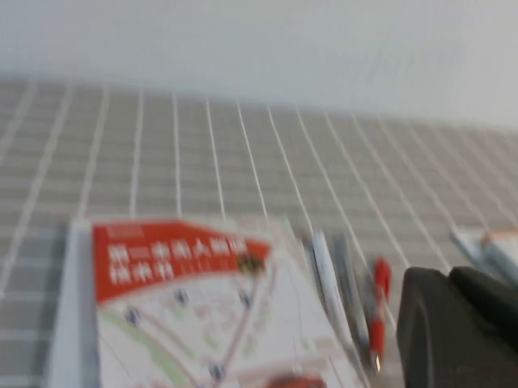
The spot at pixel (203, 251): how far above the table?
approximately 36mm
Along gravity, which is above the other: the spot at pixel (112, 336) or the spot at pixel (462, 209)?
the spot at pixel (112, 336)
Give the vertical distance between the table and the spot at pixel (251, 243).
approximately 36mm
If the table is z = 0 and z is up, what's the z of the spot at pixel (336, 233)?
approximately 0mm
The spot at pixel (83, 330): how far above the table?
approximately 17mm
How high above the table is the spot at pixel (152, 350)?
approximately 34mm
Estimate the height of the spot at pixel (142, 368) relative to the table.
approximately 34mm
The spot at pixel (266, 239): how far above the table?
approximately 36mm
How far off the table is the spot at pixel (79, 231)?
approximately 17mm
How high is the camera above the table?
approximately 323mm
